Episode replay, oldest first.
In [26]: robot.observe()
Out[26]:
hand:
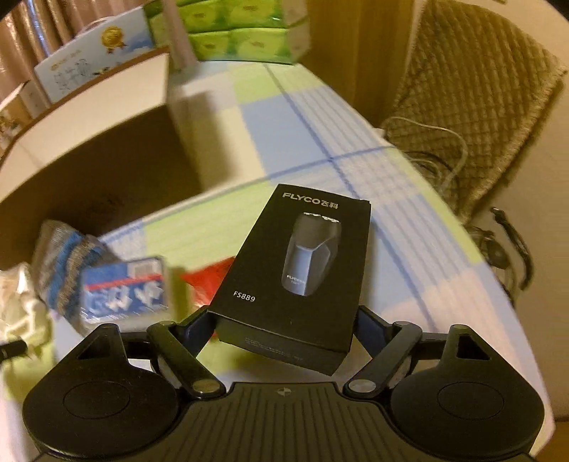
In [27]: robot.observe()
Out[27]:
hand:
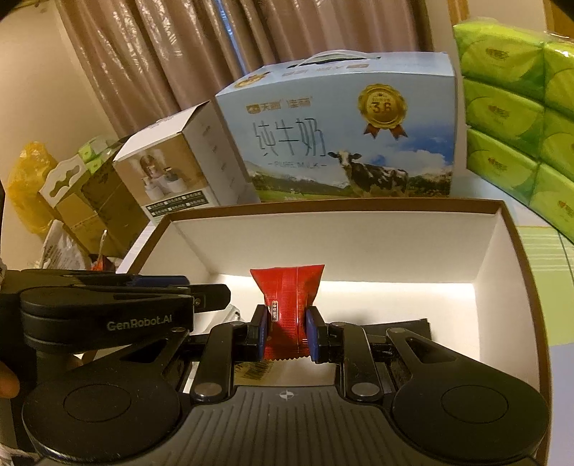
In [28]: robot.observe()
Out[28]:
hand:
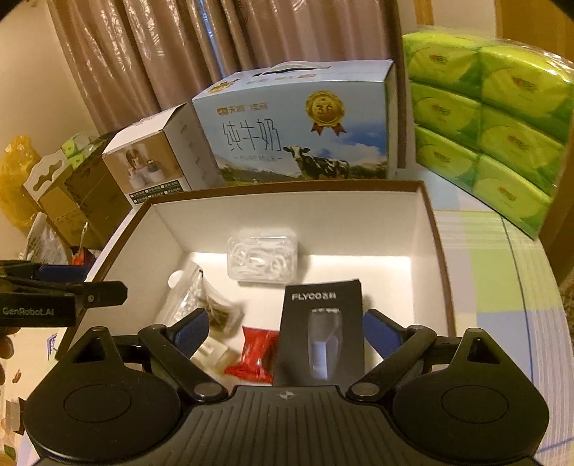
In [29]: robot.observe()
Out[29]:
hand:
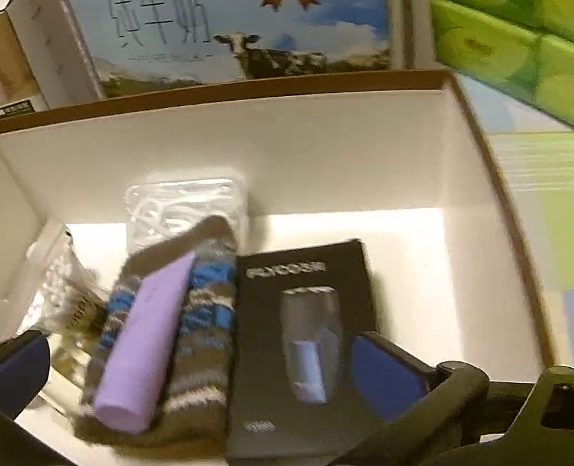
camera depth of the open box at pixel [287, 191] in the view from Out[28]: 11.0 inches
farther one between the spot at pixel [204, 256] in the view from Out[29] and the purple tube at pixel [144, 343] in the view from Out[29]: The spot at pixel [204, 256] in the view from Out[29]
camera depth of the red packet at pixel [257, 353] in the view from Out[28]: 9.9 inches
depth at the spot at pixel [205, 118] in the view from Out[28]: 13.9 inches
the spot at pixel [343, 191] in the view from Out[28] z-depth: 10.4 inches
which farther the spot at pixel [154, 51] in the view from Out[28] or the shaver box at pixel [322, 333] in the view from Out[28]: The spot at pixel [154, 51] in the view from Out[28]
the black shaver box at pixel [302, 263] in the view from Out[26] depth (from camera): 5.1 inches
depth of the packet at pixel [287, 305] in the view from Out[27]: 5.4 inches
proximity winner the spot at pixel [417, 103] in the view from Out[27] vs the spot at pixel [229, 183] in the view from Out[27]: The spot at pixel [417, 103] in the view from Out[27]
